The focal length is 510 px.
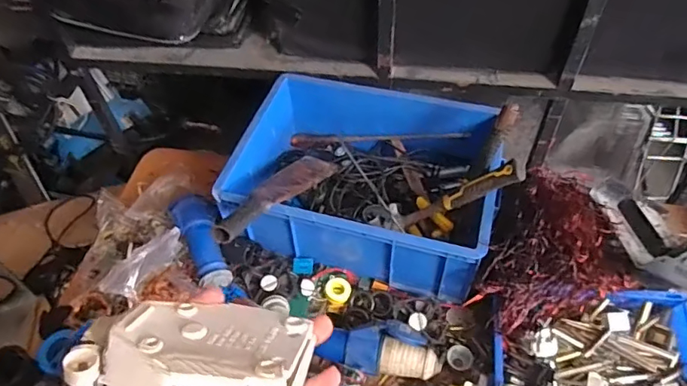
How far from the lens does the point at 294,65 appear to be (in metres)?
1.117

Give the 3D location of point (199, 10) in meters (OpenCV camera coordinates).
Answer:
(-0.298, -0.379, 1.051)

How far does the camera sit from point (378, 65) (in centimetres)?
105.4

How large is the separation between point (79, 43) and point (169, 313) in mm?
1115

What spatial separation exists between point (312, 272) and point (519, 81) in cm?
58.1

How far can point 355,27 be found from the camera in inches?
41.68

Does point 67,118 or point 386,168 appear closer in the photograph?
point 386,168

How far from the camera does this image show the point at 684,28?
0.953 meters

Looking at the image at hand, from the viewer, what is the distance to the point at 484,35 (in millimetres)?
1052

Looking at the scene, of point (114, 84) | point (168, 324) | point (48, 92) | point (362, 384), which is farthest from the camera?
point (114, 84)

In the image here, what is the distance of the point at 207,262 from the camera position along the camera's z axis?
0.950 m

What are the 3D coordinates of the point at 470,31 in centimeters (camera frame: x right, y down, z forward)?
(26.3, -33.4, 104.8)

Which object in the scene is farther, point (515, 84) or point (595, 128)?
point (595, 128)

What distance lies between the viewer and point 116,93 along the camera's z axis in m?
1.863

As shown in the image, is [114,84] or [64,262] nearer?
[64,262]

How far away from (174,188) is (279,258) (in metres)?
0.321

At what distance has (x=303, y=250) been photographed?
0.966 meters

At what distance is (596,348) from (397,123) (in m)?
0.587

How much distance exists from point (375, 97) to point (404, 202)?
24.2 centimetres

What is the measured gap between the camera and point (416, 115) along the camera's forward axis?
110.3 centimetres

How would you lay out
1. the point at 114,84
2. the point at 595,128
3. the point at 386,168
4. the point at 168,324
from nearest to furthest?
the point at 168,324 → the point at 386,168 → the point at 595,128 → the point at 114,84

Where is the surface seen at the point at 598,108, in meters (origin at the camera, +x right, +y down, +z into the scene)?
(0.711, -0.236, 1.413)

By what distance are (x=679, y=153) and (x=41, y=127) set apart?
75.11 inches
